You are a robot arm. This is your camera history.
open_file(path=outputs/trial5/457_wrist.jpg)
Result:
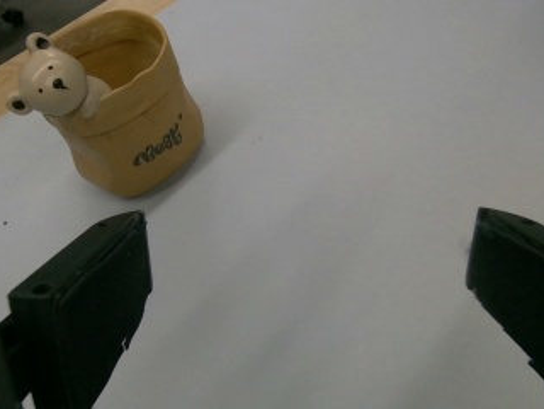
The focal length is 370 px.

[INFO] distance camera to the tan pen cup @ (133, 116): 193 mm
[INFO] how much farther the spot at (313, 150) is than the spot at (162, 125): 37 mm
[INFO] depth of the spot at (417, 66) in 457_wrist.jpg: 275 mm
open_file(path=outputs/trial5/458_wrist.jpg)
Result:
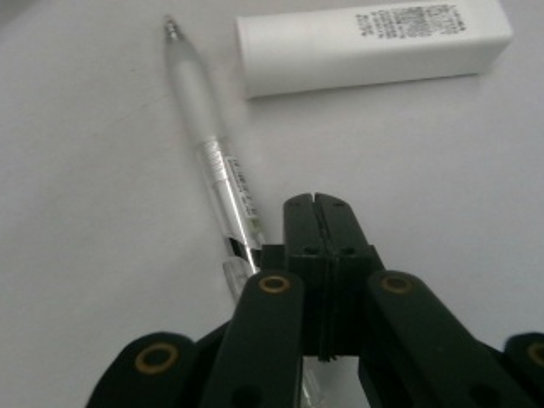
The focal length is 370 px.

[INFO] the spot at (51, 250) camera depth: 109 mm
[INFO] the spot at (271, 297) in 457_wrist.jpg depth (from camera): 202 mm
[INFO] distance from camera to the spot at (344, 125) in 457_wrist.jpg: 254 mm
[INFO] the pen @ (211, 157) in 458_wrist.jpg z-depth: 120 mm
